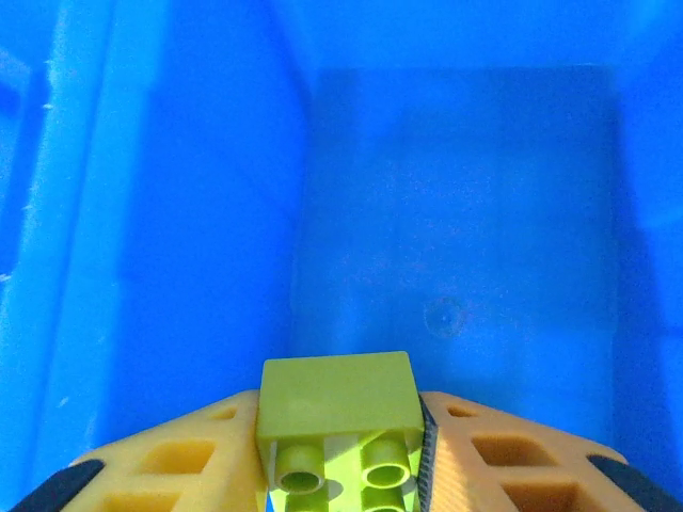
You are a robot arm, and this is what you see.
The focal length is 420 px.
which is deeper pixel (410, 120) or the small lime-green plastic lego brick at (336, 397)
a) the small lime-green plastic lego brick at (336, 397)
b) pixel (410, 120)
b) pixel (410, 120)
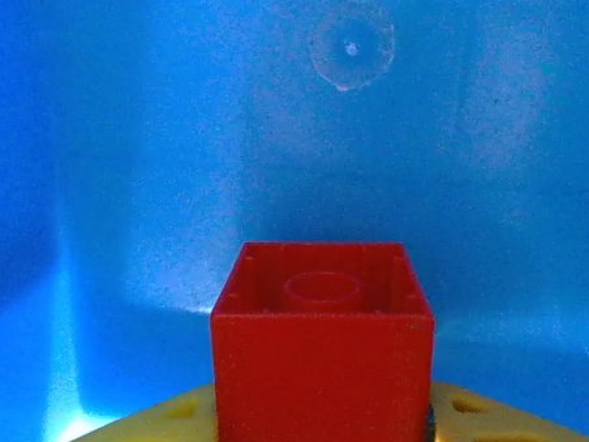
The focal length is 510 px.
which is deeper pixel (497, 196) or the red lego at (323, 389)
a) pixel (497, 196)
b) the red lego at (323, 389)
a) pixel (497, 196)
